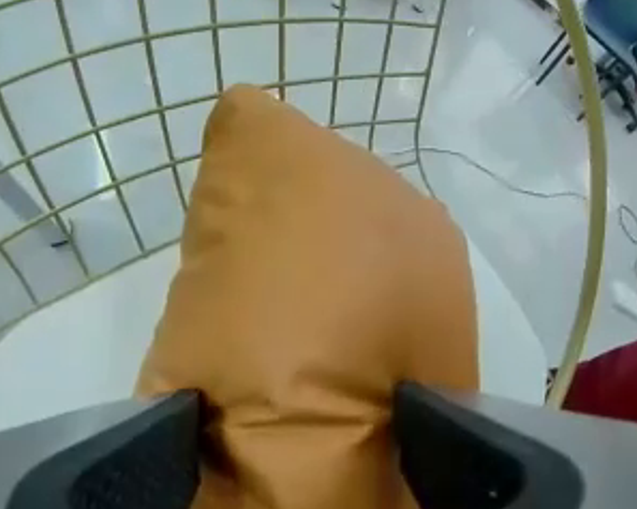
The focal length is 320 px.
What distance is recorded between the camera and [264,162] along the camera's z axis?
0.127m

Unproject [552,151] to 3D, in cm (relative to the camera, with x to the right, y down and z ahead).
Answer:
(105.9, -44.5, 124.6)

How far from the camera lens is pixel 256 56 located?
3.475ft

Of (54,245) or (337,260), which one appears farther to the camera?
(54,245)

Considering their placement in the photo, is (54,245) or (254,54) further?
(254,54)

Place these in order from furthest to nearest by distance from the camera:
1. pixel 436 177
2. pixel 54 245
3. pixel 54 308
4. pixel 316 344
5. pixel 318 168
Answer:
1. pixel 436 177
2. pixel 54 245
3. pixel 54 308
4. pixel 318 168
5. pixel 316 344

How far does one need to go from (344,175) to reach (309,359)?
0.233ft

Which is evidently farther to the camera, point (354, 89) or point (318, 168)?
point (354, 89)

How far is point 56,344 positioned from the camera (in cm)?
16.3

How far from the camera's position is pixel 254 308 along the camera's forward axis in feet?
0.326

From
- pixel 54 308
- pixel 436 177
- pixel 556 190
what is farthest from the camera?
pixel 556 190

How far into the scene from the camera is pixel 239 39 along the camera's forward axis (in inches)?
41.95

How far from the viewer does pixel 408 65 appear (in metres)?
1.142

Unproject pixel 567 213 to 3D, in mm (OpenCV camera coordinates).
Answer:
(999, -148, 1123)

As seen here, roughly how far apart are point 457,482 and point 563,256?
128.9 cm

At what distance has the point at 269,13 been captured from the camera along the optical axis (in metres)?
1.119

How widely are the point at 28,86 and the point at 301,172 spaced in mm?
1199

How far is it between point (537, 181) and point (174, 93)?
54.14 inches

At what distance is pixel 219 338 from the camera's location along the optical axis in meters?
0.097

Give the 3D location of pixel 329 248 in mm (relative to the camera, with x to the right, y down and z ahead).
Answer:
(4, -2, 110)

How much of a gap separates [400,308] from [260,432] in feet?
0.197

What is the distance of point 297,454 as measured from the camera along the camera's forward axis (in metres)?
0.085

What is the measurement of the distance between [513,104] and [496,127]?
0.288 meters
